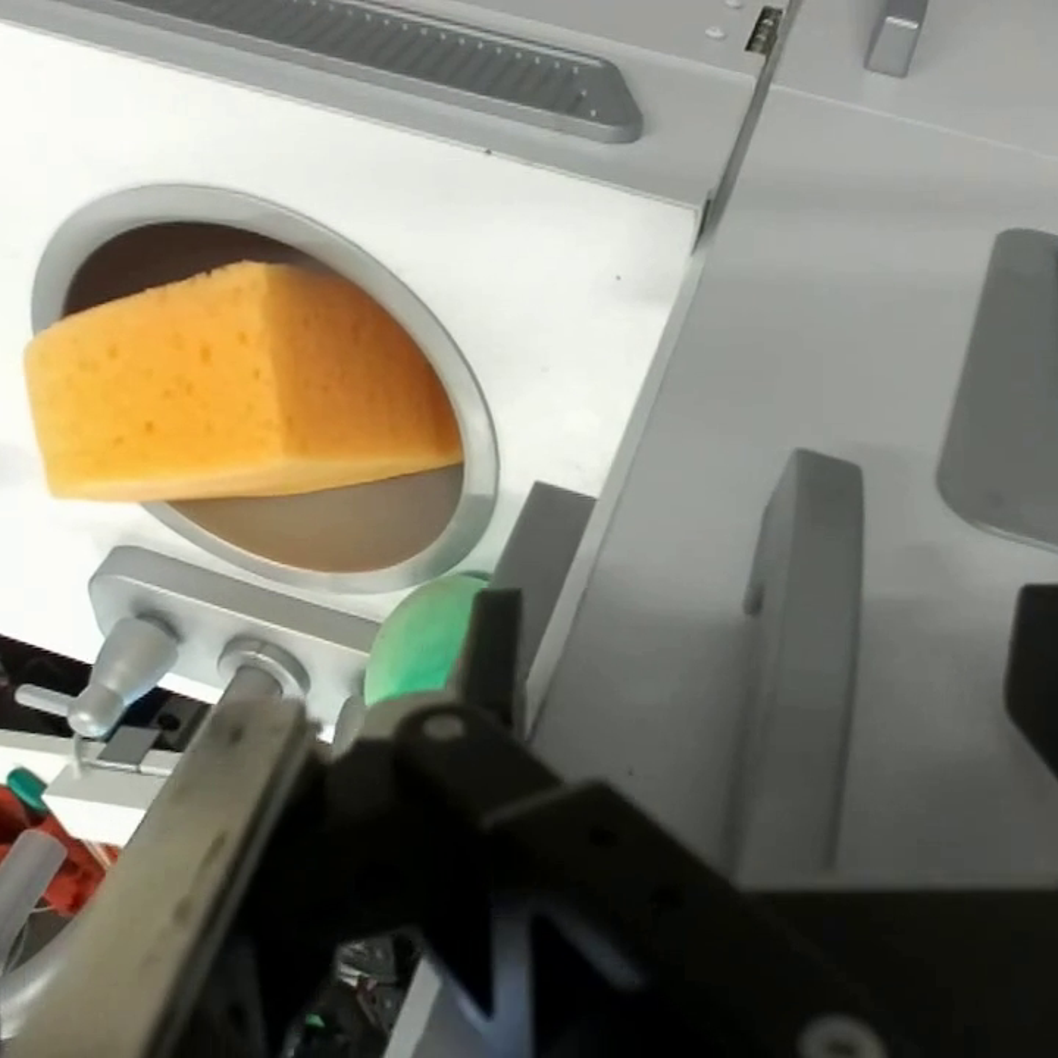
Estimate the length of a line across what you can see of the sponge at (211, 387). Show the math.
True span ≈ 11.6 cm
Opposite edges: (33, 416), (420, 354)
Span in the image = √((420 − 33)² + (416 − 354)²) = 392 px
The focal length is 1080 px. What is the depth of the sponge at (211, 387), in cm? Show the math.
Distance = focal length × true span ÷ span in the image = 1080 × 11.6 ÷ 392 = 32.0 cm
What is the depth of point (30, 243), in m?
0.338
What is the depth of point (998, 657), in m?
0.184
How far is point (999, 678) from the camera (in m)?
0.181
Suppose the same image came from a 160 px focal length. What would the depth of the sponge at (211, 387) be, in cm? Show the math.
Distance = focal length × true span ÷ span in the image = 160 × 11.6 ÷ 392 = 4.7 cm
